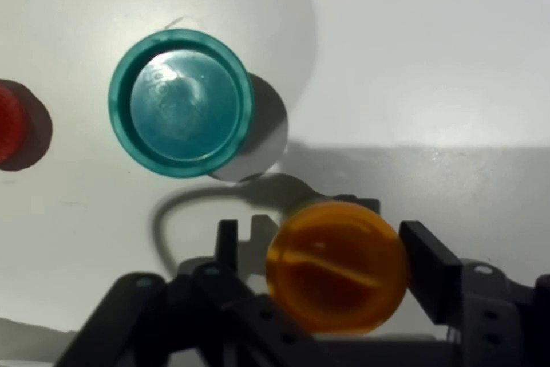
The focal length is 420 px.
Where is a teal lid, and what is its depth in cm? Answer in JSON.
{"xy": [181, 91], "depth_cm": 14.8}
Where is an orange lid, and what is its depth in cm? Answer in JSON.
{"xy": [336, 256], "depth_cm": 15.0}
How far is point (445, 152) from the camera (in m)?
0.20
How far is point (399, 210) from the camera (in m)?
0.20
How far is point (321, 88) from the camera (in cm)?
19.4
